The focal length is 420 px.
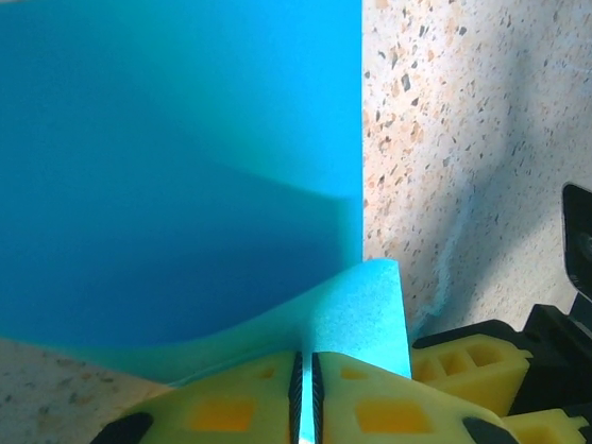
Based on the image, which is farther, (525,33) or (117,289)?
(525,33)

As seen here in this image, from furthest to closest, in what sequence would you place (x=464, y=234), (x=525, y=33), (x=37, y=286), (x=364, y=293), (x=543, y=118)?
(x=543, y=118) > (x=464, y=234) > (x=525, y=33) > (x=364, y=293) > (x=37, y=286)

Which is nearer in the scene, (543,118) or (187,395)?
(187,395)

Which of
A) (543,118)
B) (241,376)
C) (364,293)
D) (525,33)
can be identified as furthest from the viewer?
(543,118)

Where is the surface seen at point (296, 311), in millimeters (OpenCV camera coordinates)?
(0, 19, 89)

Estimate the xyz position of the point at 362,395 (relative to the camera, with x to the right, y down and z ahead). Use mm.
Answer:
(11, 29, 70)

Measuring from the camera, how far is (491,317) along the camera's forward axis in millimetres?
244

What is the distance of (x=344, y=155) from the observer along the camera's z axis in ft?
0.307

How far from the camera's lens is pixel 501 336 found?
152 millimetres

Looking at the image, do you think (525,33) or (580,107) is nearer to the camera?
(525,33)

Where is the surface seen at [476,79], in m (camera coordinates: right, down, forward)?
(0.057, -0.045, 0.129)

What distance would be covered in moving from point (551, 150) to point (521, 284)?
0.326 feet

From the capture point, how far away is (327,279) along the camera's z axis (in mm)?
97

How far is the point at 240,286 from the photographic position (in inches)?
3.22

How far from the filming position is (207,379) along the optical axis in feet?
0.246

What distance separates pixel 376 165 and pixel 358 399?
0.059 meters

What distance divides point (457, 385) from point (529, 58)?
0.122 m

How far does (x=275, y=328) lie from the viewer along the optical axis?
3.44 inches

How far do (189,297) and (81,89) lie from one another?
3.8cm

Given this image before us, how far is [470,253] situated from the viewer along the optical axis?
17.9 centimetres

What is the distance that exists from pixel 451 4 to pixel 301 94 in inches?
2.29

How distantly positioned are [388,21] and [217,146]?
0.170ft

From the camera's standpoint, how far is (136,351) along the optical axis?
0.234 feet
